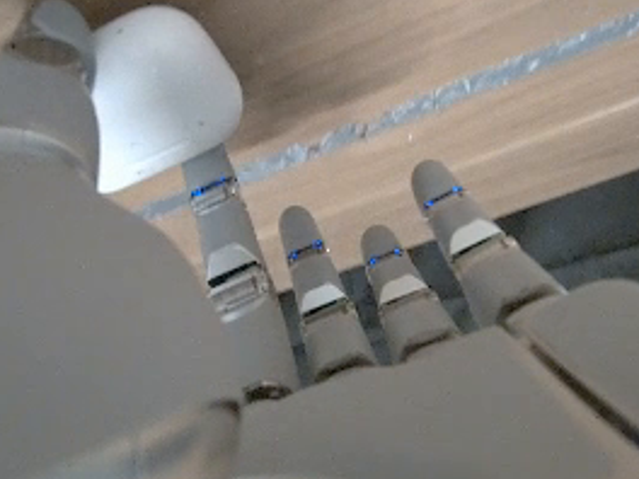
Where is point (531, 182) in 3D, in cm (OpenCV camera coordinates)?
(16.1, -4.0, 42.6)

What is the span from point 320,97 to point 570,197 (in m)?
0.372

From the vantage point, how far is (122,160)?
137 mm

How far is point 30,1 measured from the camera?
13.1cm

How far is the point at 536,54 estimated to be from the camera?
0.776ft

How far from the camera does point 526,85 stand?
0.264 metres

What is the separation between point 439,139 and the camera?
29.0cm

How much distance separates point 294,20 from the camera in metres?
0.169

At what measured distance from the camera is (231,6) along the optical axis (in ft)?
0.507

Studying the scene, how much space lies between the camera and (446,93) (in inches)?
9.66

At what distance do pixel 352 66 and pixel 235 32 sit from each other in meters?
0.053

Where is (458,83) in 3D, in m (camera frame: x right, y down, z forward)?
(0.060, -0.063, 0.241)

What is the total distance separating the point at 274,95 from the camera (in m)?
0.204

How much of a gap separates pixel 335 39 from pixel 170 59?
0.240 ft

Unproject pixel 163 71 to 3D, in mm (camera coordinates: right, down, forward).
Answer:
(-38, -37, 127)
